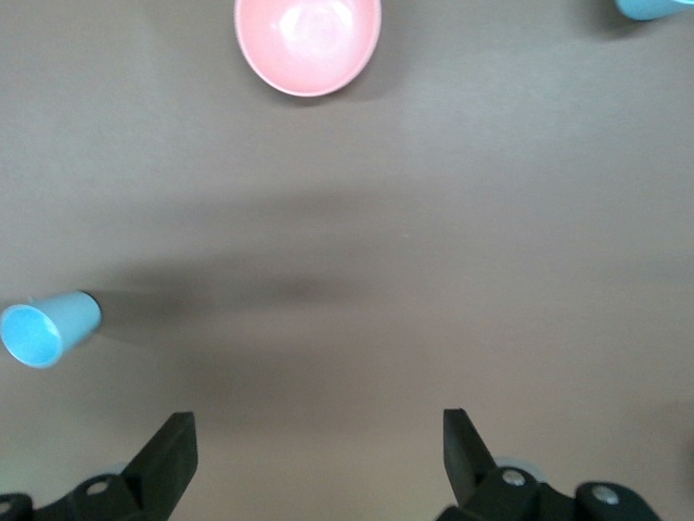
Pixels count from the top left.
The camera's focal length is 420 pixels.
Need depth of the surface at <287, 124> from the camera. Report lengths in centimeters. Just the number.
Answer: 45.8
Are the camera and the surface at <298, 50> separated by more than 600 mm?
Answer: no
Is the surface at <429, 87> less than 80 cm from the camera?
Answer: yes
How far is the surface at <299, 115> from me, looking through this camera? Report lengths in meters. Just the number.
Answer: 0.454
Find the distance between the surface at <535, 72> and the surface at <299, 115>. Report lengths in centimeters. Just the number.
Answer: 24.3
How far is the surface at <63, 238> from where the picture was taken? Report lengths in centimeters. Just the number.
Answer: 53.5
